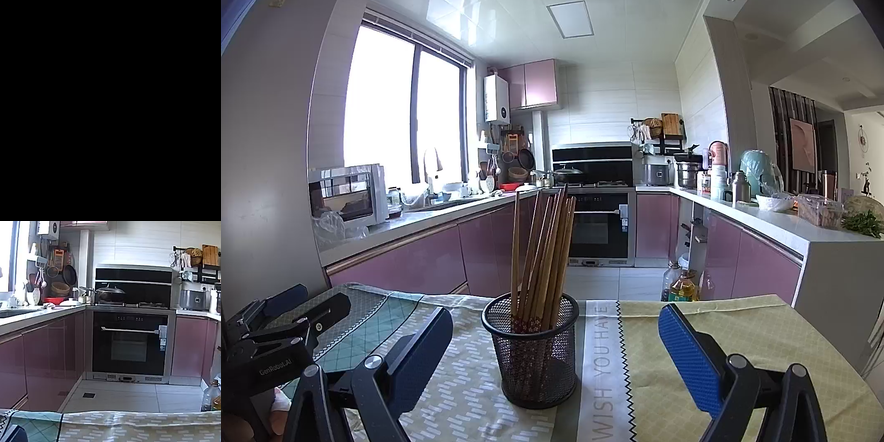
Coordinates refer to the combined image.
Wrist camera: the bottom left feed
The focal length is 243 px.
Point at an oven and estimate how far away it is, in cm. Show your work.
Pixel: (131, 342)
Opposite edges: (89, 342), (173, 346)
Apparent span = sqrt((173 - 89)**2 + (346 - 342)**2) = 84 px
Physical span ~ 84.0 cm
Distance = focal length * physical span / apparent span = 243 * 84.0 / 84 = 243.0 cm
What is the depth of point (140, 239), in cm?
265.6
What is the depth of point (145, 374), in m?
2.51
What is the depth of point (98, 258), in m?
2.74
